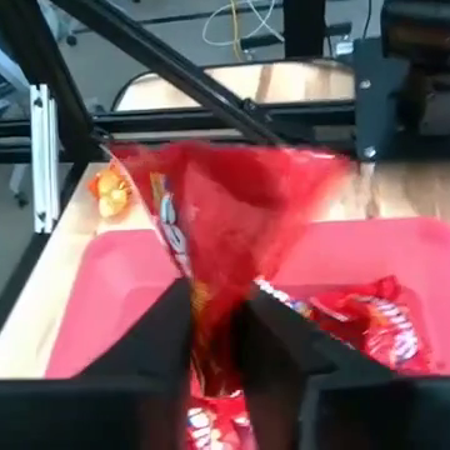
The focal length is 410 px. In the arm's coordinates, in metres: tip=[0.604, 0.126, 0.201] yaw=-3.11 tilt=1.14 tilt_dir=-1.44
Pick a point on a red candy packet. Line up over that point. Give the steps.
Red candy packet: at (235, 209)
Where the gripper would land: (217, 293)
Gap right in the image: about 0.009 m
Gap up in the image: about 0.004 m
Image right, in the arm's axes = (cos(yaw), sin(yaw)) = (cos(-3.11), sin(-3.11)) = (-1.000, -0.032)
Image up, in the arm's axes = (-sin(yaw), cos(yaw)) = (0.032, -1.000)
Move = gap right * image right + gap up * image up = 0.009 * (-1.000, -0.032) + 0.004 * (0.032, -1.000) = (-0.009, -0.004) m
New position = tip + move = (0.604, 0.126) + (-0.009, -0.004) = (0.595, 0.122) m
Distance to move = sqrt((-0.009)^2 + (-0.004)^2) = 0.010 m
Lined up already (within 0.02 m)? 0.010 < 0.02, so yes
